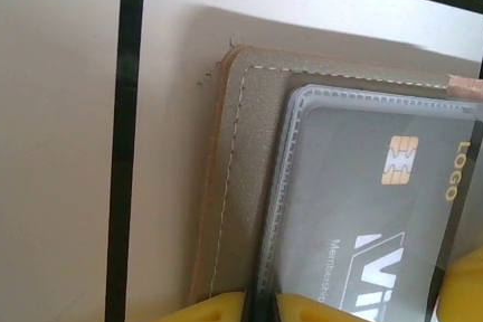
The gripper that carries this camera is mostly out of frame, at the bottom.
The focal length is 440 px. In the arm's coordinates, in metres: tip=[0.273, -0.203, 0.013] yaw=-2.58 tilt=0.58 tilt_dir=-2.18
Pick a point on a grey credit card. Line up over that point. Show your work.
Grey credit card: at (368, 206)
Spot straight below the gripper: (261, 313)
Gap right in the image ≈ 0.026 m
Gap up in the image ≈ 0.020 m
Image right, in the arm's axes = (cos(yaw), sin(yaw)) = (cos(-2.58), sin(-2.58)) = (-0.846, -0.533)
Image up, in the arm's axes = (-sin(yaw), cos(yaw)) = (0.533, -0.846)
Move = gap right × image right + gap up × image up = 0.026 × (-0.846, -0.533) + 0.020 × (0.533, -0.846) = (-0.011, -0.031) m
Target = tip + move = (0.273, -0.203) + (-0.011, -0.031) = (0.262, -0.234) m
Length of the move = √((-0.011)² + (-0.031)²) = 0.033 m
Already lined up (within 0.02 m)? 0.033 ≥ 0.02, so no
